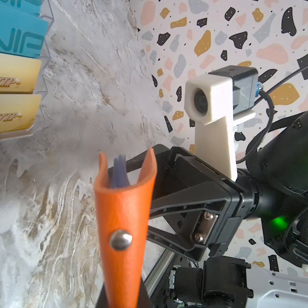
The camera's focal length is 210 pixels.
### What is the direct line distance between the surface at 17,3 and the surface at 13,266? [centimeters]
Close to 23.7 centimeters.

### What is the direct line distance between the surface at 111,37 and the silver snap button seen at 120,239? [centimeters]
Close to 52.6 centimeters.

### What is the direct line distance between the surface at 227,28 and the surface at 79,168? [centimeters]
Close to 57.2 centimeters.

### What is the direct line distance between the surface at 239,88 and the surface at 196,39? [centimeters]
Close to 56.9 centimeters.

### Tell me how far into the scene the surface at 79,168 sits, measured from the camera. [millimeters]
Around 304 millimeters.

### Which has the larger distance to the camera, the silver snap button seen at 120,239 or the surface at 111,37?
The surface at 111,37 lies farther out.

